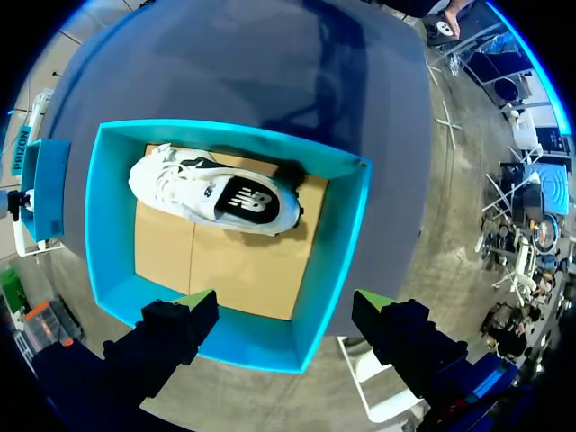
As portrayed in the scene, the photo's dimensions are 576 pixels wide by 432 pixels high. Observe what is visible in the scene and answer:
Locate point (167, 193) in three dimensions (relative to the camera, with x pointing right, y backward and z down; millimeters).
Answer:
(-153, -210, -35)

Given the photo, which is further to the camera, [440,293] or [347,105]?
[440,293]

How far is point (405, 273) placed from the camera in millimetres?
358

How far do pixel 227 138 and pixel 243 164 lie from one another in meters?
0.107

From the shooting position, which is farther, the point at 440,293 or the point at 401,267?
the point at 440,293

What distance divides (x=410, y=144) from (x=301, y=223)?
11.55 inches

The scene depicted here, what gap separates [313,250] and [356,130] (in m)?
0.236

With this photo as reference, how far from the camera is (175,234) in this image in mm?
309

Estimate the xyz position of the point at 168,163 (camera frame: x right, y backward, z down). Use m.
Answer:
(-0.166, -0.223, -0.080)

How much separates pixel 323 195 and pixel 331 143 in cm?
9.5

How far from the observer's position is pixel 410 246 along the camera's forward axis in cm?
34.9

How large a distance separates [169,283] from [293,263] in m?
0.256

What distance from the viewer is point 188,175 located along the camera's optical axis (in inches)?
8.41

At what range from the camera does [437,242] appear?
1239 millimetres

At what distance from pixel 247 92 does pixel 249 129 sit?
19.2cm

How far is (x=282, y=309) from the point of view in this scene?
34.1 centimetres

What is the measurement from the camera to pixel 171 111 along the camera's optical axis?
0.916ft

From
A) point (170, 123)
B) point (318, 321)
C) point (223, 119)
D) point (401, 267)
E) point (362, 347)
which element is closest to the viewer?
point (170, 123)

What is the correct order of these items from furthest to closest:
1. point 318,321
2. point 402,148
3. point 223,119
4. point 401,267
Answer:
1. point 401,267
2. point 402,148
3. point 223,119
4. point 318,321

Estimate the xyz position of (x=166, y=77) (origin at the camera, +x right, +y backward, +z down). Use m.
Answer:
(-0.261, -0.264, -0.311)

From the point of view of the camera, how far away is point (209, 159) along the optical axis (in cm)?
26.4

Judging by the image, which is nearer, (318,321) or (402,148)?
(318,321)

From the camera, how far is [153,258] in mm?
311
